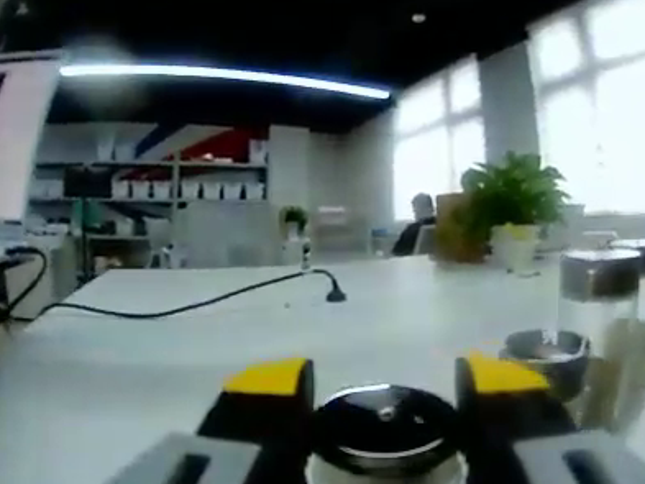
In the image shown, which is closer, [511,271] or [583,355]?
[583,355]

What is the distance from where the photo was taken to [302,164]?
5.572 m

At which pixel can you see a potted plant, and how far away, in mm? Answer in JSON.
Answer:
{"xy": [514, 200], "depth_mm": 941}

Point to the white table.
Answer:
(99, 378)

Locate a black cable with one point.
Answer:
(184, 307)

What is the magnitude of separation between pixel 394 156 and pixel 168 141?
3.558m

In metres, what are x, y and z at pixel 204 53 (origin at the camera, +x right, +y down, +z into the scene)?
(-1.508, -2.157, 3.474)

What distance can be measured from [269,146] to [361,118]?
1.585 metres

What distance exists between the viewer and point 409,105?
164.13 inches

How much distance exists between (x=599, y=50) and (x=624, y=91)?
41.8cm

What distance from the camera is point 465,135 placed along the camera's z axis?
325.9cm

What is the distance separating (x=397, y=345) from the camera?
1.278 ft

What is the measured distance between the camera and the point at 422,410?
9.5 centimetres

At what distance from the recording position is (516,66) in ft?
8.200

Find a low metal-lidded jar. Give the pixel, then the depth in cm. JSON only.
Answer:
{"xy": [550, 353], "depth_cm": 11.6}

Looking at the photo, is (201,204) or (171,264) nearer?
(201,204)

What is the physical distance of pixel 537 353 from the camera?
0.392 ft

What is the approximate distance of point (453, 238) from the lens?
115.3 cm

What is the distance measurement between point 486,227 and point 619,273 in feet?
3.145

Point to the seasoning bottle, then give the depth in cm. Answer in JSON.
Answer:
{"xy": [381, 430], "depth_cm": 9.0}

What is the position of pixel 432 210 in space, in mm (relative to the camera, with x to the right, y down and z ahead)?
(932, -261, 2805)

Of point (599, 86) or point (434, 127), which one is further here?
point (434, 127)
